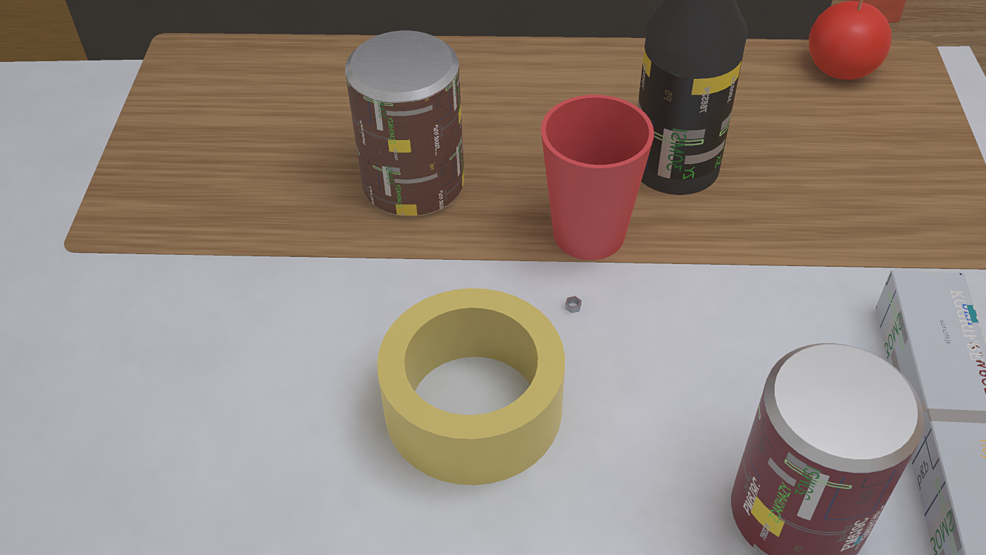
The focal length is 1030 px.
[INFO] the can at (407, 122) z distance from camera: 65.7 cm
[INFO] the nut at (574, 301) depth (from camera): 67.1 cm
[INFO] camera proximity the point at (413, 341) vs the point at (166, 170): the point at (413, 341)
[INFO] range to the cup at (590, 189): 63.6 cm
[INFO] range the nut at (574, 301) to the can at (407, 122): 15.8 cm
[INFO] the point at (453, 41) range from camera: 86.4 cm
